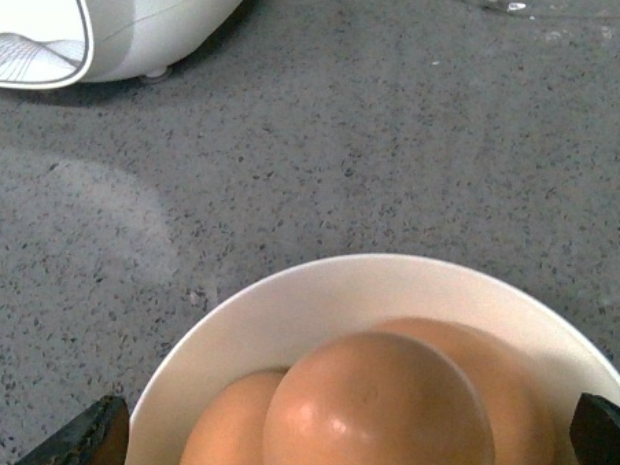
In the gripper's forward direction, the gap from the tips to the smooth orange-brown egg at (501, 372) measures 1.1 inches.
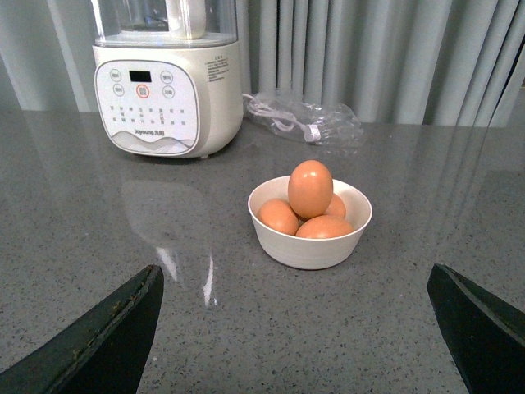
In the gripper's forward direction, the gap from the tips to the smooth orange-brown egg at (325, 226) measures 6.5 inches.
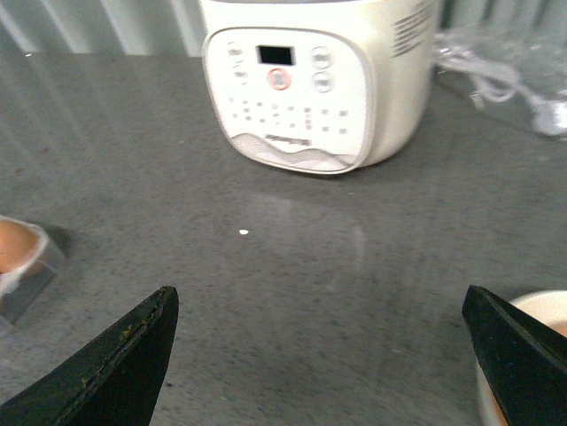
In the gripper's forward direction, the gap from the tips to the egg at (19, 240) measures 6.6 inches.
